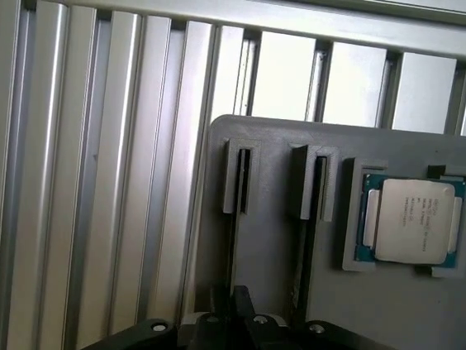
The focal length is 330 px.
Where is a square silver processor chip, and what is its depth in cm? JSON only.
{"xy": [415, 215], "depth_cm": 16.0}
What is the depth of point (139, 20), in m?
0.175
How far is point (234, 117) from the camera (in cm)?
17.1
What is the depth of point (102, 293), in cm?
18.1
